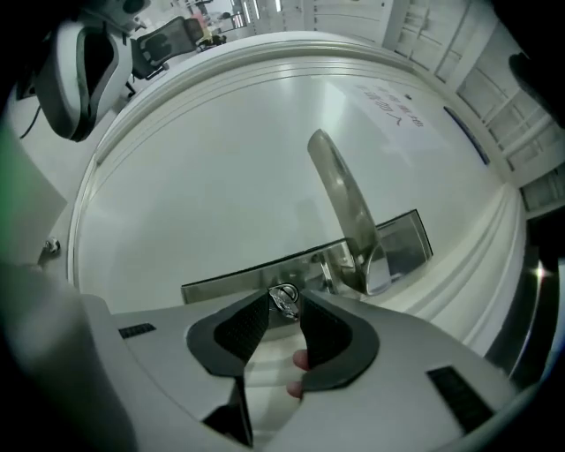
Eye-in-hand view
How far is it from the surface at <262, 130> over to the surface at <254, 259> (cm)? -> About 20.4 centimeters.
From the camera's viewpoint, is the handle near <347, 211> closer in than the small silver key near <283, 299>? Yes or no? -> Yes.
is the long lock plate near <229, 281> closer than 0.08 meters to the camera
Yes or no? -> No.
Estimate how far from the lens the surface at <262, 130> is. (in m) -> About 0.196 meters.
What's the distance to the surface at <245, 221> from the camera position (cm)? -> About 15.9 centimeters.
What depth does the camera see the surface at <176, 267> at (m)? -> About 0.151 meters.
